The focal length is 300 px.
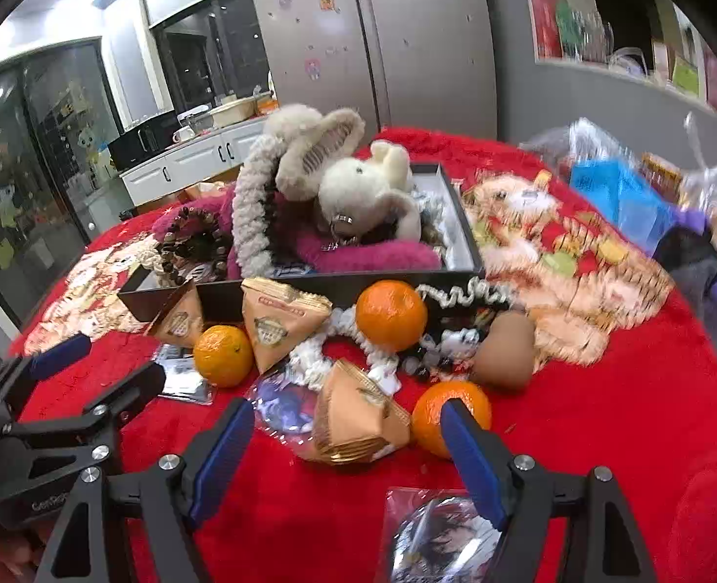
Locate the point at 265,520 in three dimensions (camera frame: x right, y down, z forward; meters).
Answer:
(-0.044, 0.109, 0.109)

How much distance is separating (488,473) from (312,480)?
93 mm

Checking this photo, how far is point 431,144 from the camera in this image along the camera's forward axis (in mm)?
449

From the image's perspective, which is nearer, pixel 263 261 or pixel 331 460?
pixel 331 460

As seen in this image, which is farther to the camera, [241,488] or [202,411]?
[202,411]

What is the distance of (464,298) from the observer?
157mm

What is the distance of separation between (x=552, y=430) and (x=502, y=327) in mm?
65

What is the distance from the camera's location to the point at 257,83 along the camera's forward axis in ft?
5.241

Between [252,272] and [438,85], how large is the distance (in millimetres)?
1173

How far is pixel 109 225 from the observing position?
161.3 cm

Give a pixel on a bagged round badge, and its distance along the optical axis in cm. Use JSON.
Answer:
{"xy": [440, 548], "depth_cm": 8.8}

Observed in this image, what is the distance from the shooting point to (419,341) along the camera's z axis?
0.176m

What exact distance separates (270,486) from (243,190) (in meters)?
0.200

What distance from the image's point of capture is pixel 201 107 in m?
1.591

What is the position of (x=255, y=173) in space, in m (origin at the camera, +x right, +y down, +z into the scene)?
(-0.077, -0.091, 0.208)

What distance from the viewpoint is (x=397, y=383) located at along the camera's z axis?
16.1cm

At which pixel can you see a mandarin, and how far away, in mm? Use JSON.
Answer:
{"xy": [427, 419], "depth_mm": 123}

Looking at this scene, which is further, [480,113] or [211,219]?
[480,113]

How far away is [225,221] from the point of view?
23.9 cm

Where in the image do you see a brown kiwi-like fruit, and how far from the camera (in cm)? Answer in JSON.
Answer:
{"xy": [504, 352], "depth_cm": 13.8}
